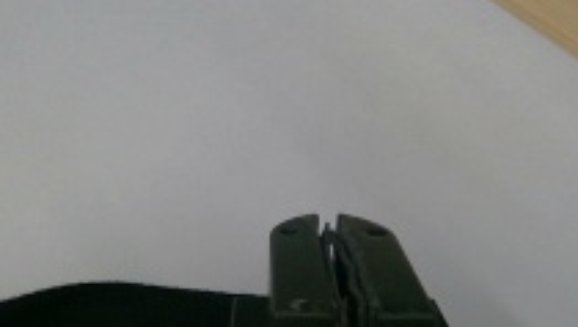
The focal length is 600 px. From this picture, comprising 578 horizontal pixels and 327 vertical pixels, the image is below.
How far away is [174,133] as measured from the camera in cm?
23.7

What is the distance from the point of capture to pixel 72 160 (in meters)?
0.234

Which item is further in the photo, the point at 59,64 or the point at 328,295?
the point at 59,64

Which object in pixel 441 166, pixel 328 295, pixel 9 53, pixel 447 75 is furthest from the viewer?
pixel 9 53

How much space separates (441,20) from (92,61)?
15.1 centimetres

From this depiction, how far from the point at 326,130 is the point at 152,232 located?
7.6cm

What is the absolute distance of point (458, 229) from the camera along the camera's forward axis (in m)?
0.206

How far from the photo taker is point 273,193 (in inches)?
8.61

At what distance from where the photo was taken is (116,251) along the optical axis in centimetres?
20.9

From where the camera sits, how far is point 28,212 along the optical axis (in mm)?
221

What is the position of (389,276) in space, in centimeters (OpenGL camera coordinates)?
(1.5, -1.7, -9.1)

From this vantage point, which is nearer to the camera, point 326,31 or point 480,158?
point 480,158

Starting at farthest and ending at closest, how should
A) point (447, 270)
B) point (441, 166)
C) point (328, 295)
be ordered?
point (441, 166) → point (447, 270) → point (328, 295)

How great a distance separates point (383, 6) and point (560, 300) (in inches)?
5.64

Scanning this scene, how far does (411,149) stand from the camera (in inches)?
8.87

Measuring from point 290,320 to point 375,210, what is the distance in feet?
0.437

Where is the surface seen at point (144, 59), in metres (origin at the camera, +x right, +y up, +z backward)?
(-0.062, 0.045, -0.261)

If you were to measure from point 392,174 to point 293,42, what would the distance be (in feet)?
0.252

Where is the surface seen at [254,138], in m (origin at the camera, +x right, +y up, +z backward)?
(-0.013, 0.009, -0.233)

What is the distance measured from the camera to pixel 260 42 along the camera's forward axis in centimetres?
26.1

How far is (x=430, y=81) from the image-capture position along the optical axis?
0.797 ft

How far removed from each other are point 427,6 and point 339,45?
0.141ft
